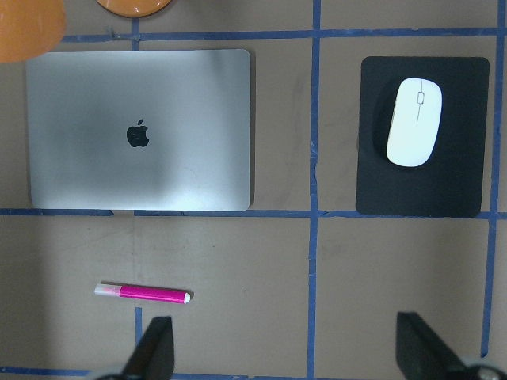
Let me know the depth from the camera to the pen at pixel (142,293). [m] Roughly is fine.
0.51 m.

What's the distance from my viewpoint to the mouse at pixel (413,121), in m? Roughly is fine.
0.46 m.

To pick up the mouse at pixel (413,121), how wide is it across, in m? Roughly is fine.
0.06 m.

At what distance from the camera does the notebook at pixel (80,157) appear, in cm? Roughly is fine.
50 cm.

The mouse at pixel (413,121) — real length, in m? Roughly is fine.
0.11 m.

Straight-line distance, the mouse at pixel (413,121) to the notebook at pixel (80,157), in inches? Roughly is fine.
17 in.

